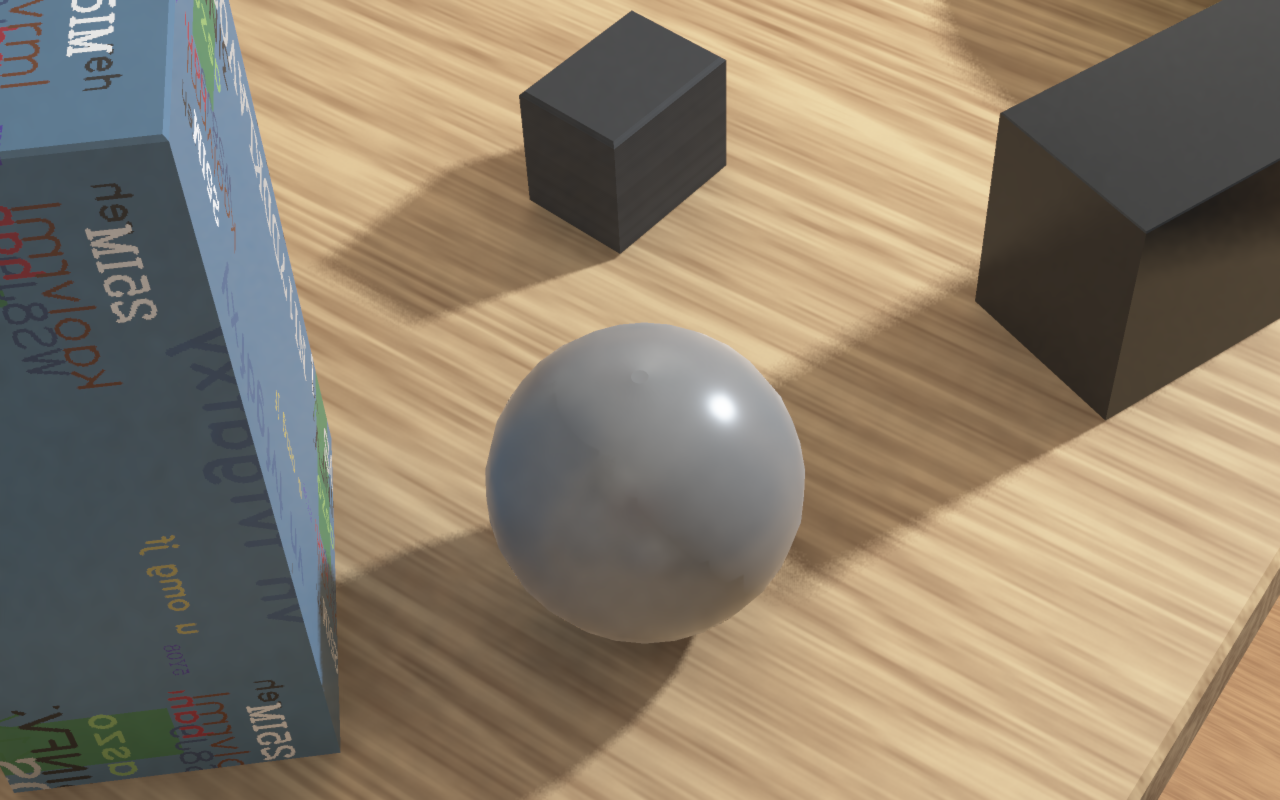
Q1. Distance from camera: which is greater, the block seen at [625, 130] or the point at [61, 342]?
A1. The block seen at [625, 130] is further.

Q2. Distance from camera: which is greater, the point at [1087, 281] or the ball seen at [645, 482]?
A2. The point at [1087, 281] is further.

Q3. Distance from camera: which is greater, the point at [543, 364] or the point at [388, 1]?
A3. The point at [388, 1] is further.

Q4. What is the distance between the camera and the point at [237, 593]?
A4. 376 mm.

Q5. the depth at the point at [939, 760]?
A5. Estimated at 417 mm.

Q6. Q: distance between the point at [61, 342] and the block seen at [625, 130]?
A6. Roughly 198 mm.

